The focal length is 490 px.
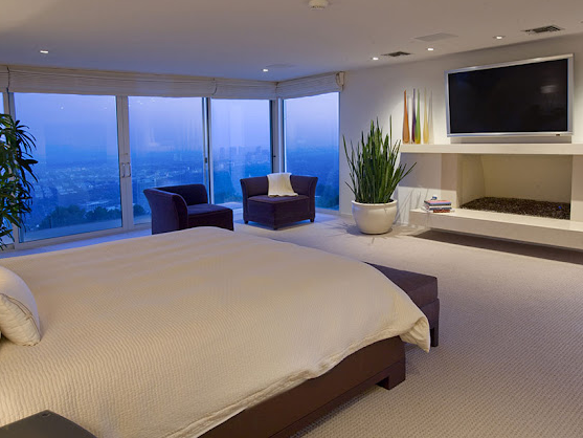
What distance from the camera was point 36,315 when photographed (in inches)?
71.6

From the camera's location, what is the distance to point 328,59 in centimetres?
609

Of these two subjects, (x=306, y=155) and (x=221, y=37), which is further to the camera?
(x=306, y=155)

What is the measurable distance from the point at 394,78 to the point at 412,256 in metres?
2.78

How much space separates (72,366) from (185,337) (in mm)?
376

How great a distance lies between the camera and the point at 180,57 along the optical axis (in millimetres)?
5690

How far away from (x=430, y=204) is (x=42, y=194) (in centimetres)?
494

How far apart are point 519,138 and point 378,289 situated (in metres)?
3.95

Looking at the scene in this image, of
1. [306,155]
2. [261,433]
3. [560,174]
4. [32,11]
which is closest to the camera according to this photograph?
[261,433]

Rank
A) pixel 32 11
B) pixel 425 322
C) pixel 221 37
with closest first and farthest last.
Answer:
pixel 425 322
pixel 32 11
pixel 221 37

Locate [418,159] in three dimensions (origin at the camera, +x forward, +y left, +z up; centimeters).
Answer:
(654, -170, 79)

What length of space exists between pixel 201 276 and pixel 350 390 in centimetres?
91

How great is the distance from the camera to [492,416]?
2.28 meters

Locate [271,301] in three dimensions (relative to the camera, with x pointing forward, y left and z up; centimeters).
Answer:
(211, 8, -35)

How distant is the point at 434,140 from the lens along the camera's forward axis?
634 centimetres

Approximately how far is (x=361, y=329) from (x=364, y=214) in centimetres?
401

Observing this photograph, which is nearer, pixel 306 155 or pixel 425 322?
pixel 425 322

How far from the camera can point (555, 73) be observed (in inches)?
194

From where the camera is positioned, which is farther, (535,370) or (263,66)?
(263,66)

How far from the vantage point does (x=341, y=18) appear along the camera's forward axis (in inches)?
156

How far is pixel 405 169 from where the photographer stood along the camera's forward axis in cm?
672

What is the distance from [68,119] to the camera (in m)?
6.58

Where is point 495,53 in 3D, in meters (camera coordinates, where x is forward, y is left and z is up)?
(5.52, -2.33, 1.88)
